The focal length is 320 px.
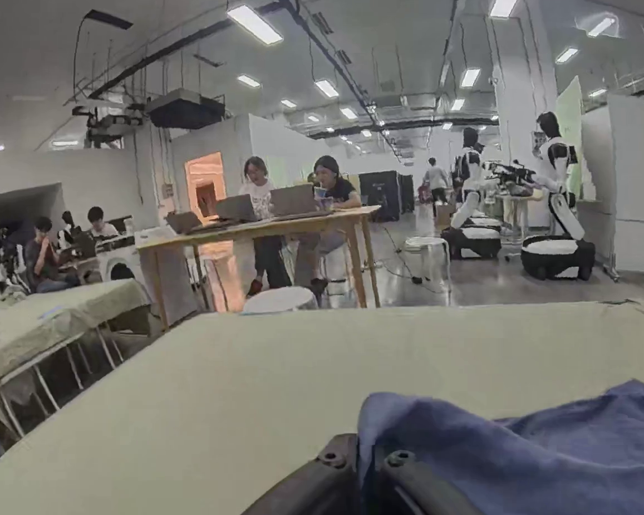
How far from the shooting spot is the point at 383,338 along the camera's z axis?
2.563 feet

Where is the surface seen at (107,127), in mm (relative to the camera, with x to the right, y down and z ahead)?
(-4785, -3000, 5758)

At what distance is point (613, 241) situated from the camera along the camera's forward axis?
6.973 ft

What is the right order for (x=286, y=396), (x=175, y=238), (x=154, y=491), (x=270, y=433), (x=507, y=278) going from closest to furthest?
(x=154, y=491)
(x=270, y=433)
(x=286, y=396)
(x=175, y=238)
(x=507, y=278)

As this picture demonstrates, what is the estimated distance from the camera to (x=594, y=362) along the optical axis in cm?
47.8

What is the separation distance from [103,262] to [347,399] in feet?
8.743

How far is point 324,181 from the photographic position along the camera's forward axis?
2.472 m

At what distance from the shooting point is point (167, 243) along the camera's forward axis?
2062 millimetres

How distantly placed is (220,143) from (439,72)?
5.987m

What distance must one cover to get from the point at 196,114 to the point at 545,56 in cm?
696.6

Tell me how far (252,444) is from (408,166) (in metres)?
8.797

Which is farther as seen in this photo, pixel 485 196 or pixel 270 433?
pixel 485 196

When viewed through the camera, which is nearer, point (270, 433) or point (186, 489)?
point (186, 489)

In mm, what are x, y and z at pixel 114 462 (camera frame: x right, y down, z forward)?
(-393, 347, 416)

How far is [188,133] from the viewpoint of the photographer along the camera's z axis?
724.7cm

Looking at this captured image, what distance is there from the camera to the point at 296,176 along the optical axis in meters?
8.490

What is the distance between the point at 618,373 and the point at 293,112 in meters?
9.391

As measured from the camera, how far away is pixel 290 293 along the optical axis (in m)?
1.414

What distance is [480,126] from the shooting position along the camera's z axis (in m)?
7.587

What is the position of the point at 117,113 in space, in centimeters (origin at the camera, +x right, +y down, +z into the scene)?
(-457.9, -330.3, 578.3)

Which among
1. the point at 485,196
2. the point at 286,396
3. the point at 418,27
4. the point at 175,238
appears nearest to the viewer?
the point at 286,396

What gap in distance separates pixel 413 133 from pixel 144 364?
874.9cm

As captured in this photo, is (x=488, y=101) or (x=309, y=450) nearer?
(x=309, y=450)
